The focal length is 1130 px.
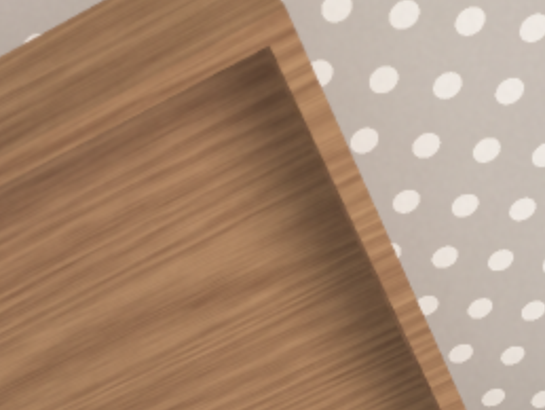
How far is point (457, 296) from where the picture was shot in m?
0.265

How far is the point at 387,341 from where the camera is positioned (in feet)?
0.863

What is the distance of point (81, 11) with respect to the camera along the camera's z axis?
20.5 centimetres

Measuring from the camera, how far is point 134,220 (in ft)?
0.749

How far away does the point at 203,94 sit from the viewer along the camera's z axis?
8.53 inches

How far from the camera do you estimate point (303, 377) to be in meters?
0.263

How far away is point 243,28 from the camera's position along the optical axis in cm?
17.6
